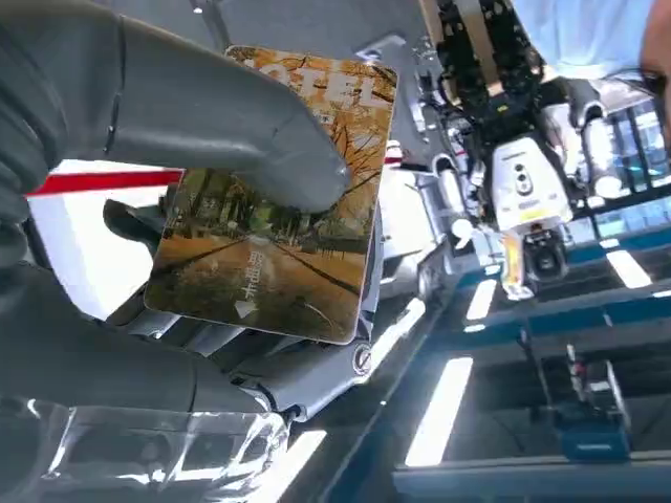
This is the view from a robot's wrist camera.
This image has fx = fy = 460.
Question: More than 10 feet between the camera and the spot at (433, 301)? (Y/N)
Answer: Y.

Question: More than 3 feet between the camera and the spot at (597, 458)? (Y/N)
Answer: Y.

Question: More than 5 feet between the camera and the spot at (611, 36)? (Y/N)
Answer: N.

